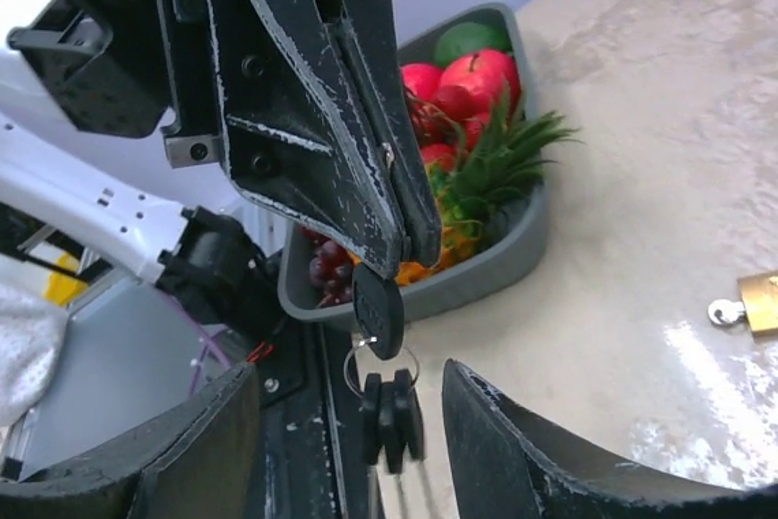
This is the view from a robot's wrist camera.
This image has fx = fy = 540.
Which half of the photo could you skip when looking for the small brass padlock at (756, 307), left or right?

Left.

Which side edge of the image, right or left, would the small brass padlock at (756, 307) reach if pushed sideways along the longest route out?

Left.

